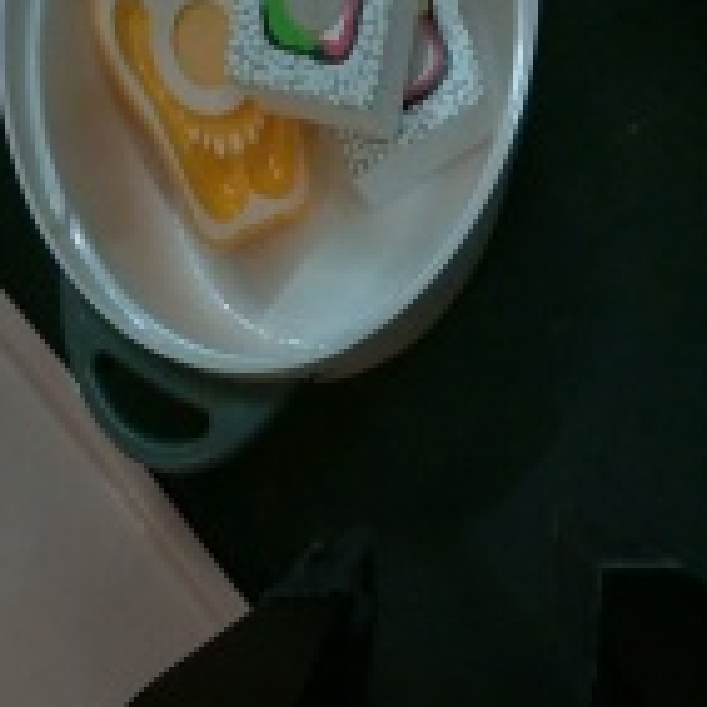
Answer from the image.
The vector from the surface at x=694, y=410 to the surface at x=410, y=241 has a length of three inches.
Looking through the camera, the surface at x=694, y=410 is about seven inches away.
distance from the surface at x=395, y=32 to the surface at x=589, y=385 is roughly three inches
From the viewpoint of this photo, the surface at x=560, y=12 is eight inches away.
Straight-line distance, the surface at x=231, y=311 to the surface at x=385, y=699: three inches.
